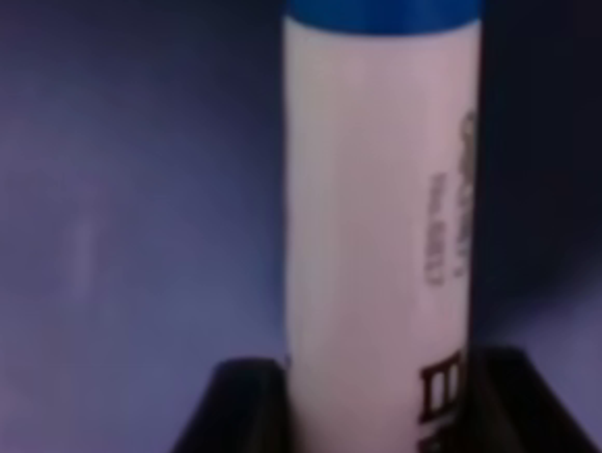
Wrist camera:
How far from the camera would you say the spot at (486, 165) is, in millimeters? 135 mm
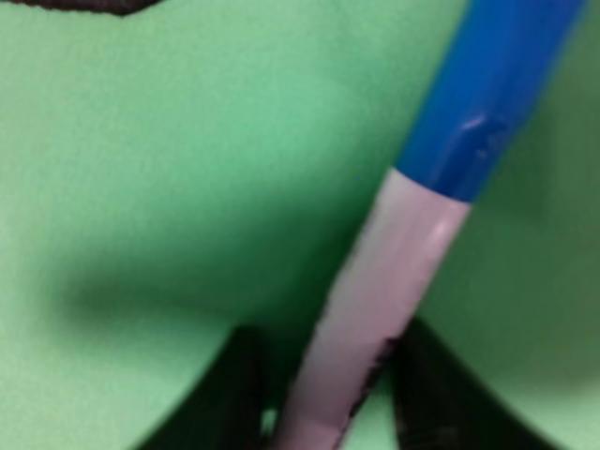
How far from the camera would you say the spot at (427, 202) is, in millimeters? 96 mm
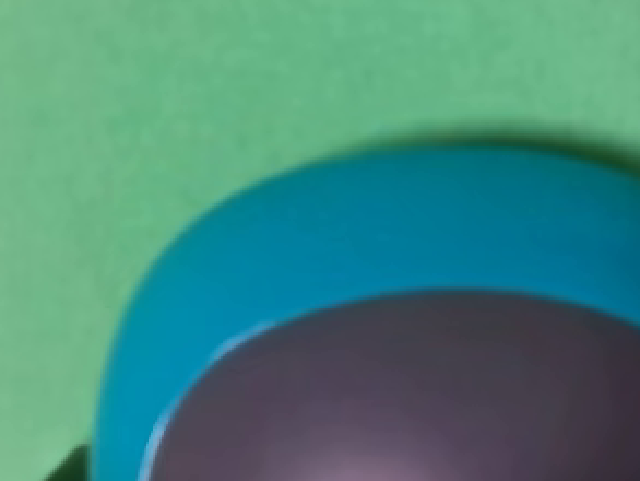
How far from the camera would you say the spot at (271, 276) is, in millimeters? 96 mm
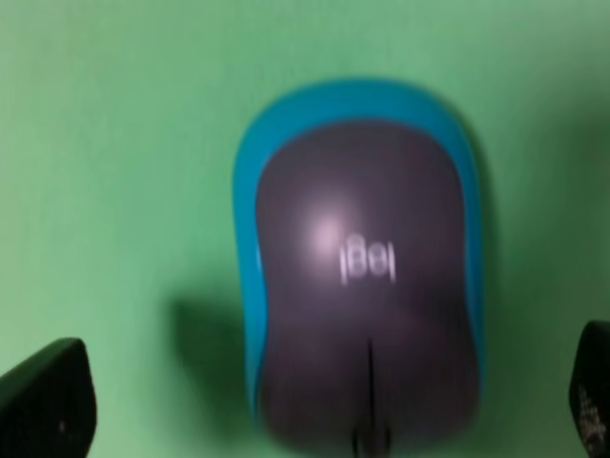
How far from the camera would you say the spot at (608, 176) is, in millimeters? 159 mm
